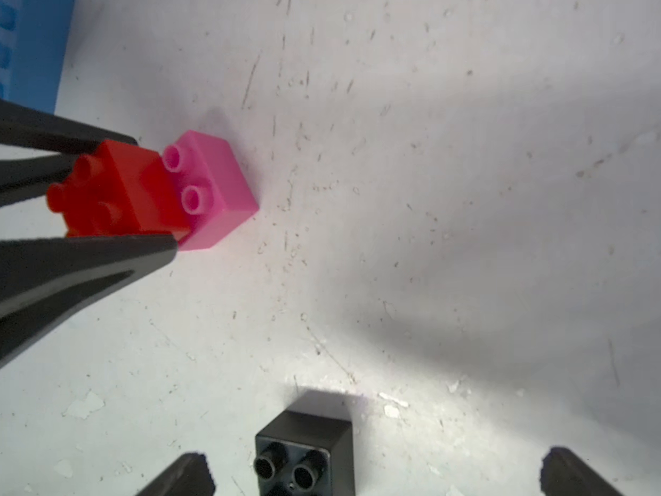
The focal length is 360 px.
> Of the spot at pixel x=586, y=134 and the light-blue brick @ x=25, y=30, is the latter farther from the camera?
Yes.
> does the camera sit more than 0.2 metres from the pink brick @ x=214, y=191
No.
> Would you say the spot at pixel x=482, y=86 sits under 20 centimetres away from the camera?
Yes.
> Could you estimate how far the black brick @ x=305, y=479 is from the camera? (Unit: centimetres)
12.4 centimetres.
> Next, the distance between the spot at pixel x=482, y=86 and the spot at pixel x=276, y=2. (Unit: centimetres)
8.3 centimetres.
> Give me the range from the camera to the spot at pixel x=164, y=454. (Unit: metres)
0.188 metres.
